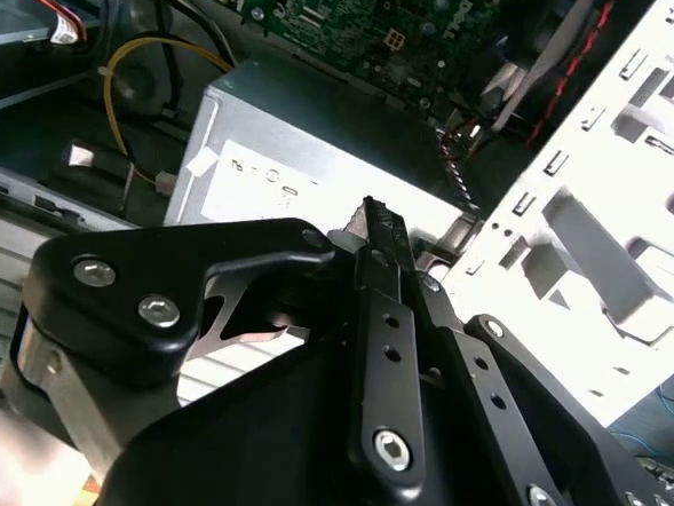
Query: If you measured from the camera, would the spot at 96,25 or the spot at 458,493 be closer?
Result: The closer one is the spot at 458,493.
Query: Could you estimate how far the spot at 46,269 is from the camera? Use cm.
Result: 7.4cm, roughly.
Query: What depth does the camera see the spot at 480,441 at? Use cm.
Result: Roughly 7.6cm.
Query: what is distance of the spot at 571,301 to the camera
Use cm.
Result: Roughly 42.5cm from the viewpoint.
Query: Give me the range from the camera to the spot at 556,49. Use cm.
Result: 17.9cm.
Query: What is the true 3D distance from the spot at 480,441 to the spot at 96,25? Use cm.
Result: Best guess: 35.8cm.
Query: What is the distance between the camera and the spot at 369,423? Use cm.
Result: It's 6.8cm away.
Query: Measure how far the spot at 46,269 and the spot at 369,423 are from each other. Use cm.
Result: I get 5.7cm.
